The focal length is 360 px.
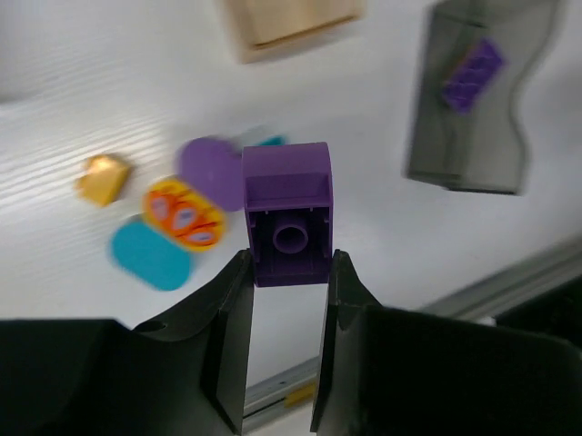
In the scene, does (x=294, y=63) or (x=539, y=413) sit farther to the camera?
(x=294, y=63)

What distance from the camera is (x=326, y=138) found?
0.31 metres

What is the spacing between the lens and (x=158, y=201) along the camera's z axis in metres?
0.25

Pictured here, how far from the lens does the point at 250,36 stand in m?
0.28

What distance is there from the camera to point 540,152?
37.9 centimetres

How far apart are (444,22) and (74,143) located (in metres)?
0.32

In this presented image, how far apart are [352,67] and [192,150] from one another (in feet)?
0.51

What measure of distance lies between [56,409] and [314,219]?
108mm

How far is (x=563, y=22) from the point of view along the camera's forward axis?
1.154 feet

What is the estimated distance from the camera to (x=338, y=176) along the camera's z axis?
32.0 cm

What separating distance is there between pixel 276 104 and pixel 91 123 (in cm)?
14.0

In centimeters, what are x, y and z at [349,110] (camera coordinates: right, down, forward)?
(5.1, -9.6, 30.9)

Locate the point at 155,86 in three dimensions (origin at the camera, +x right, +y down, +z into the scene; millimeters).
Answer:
(-101, -100, 264)

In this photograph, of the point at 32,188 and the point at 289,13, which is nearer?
the point at 32,188

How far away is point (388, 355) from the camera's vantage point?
0.106 ft

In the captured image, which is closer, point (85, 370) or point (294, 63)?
point (85, 370)

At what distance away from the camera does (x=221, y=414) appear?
0.09m
